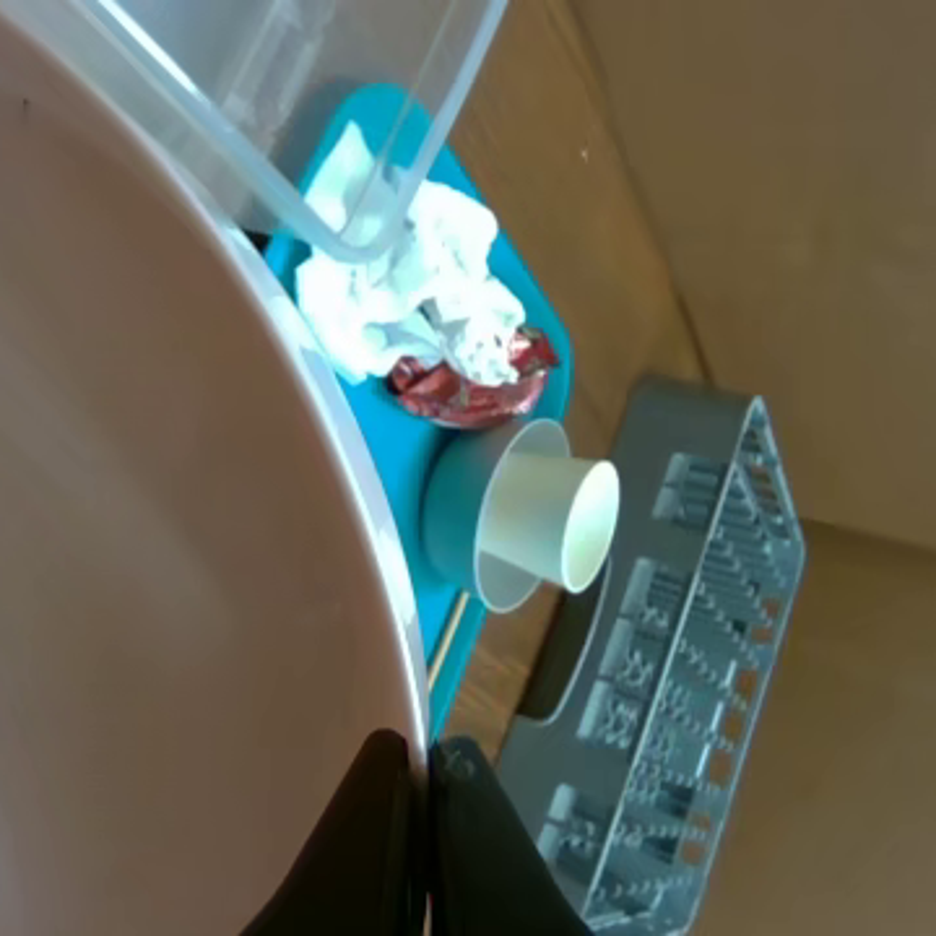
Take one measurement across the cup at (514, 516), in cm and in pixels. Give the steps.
Physical size: about 11.6 cm
Edge pixels: (425, 536), (618, 493)
Size in the image = sqrt((618 - 425)^2 + (536 - 493)^2) = 198 px
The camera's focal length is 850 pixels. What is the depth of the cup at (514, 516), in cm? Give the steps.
Depth = focal length * physical size / size in the image = 850 * 11.6 / 198 = 49.8 cm
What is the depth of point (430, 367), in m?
0.438
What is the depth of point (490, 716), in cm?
65.4
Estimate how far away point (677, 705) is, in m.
0.884
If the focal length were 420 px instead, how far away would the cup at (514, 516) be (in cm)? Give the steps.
Depth = focal length * physical size / size in the image = 420 * 11.6 / 198 = 24.6 cm
